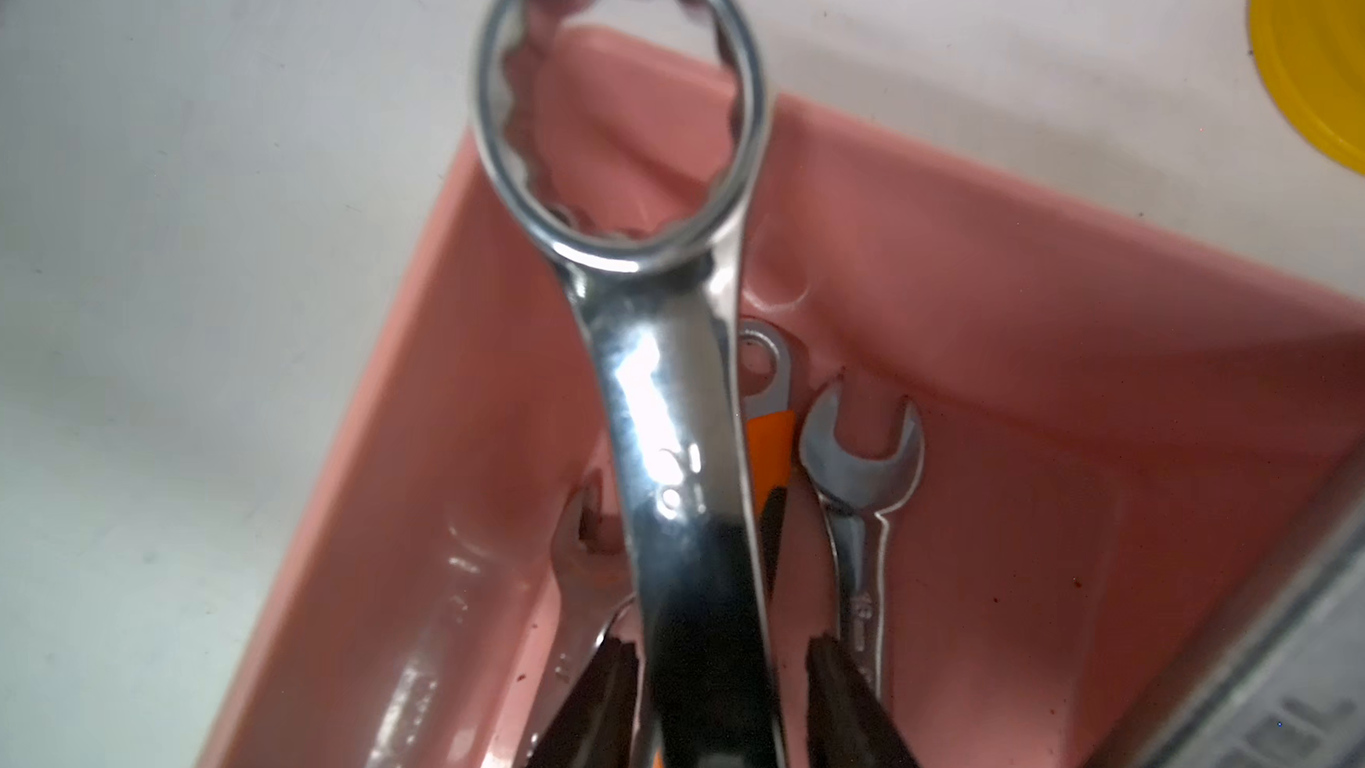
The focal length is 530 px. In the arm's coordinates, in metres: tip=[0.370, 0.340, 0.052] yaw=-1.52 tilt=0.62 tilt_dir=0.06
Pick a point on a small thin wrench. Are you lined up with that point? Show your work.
Small thin wrench: pixel (865, 489)
Going straight down, the gripper lands at: (709, 668)
Gap right in the image ≈ 0.041 m
Gap up in the image ≈ 0.028 m
Image right, in the arm's axes = (cos(yaw), sin(yaw)) = (cos(-1.52), sin(-1.52)) = (0.051, -0.999)
Image up, in the arm's axes = (-sin(yaw), cos(yaw)) = (0.999, 0.051)
Move = gap right * image right + gap up * image up = 0.041 * (0.051, -0.999) + 0.028 * (0.999, 0.051) = (0.030, -0.040) m
Target = tip + move = (0.370, 0.340) + (0.030, -0.040) = (0.400, 0.300) m
Distance to move = sqrt(0.030^2 + (-0.040)^2) = 0.050 m
Lined up (within 0.02 m)? 0.050 >= 0.02, so no
